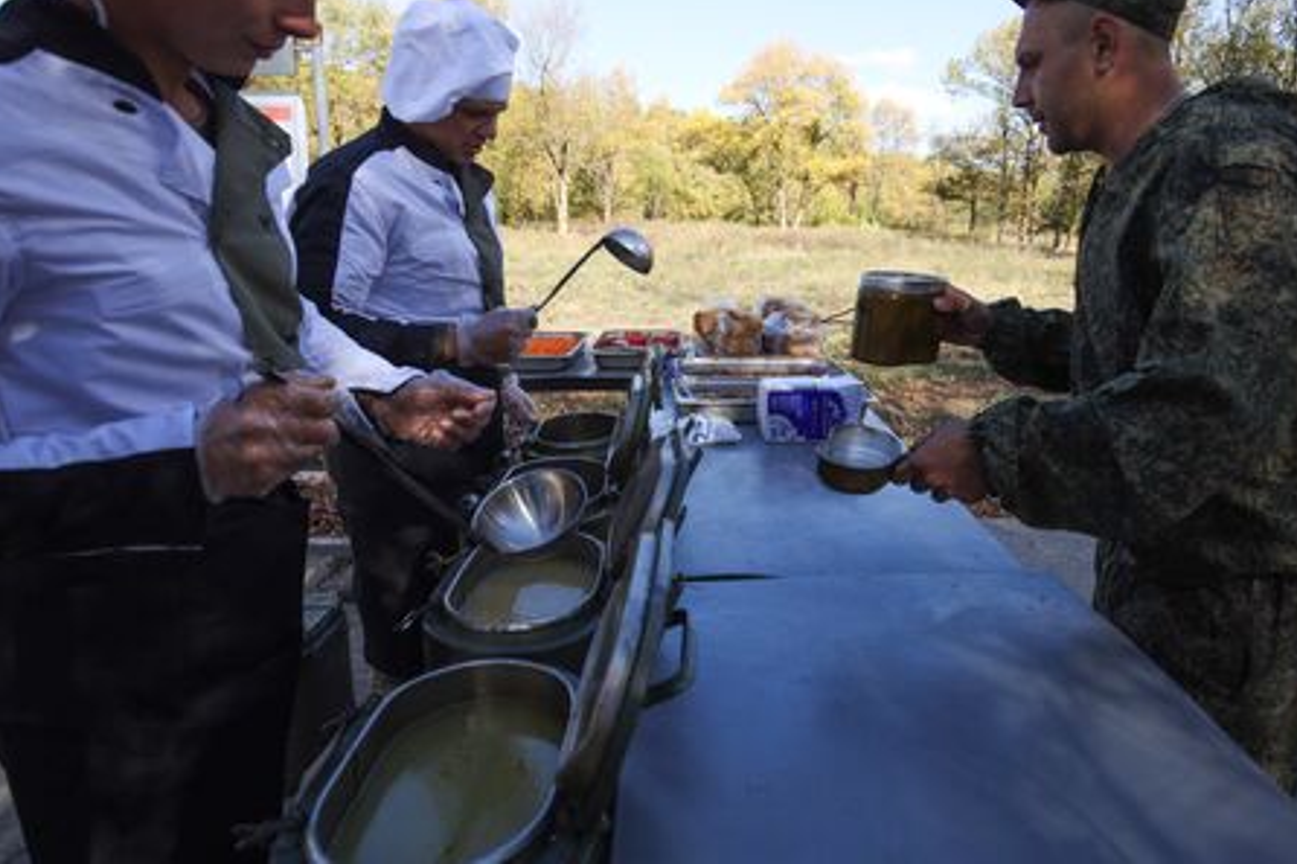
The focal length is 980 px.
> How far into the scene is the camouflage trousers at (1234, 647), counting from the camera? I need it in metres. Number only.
1.3
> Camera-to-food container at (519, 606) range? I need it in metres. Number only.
1.3
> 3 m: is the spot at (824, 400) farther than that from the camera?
no
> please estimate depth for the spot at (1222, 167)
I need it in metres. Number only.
1.2
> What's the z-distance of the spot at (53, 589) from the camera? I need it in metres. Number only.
1.0
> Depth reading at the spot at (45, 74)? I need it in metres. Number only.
1.0
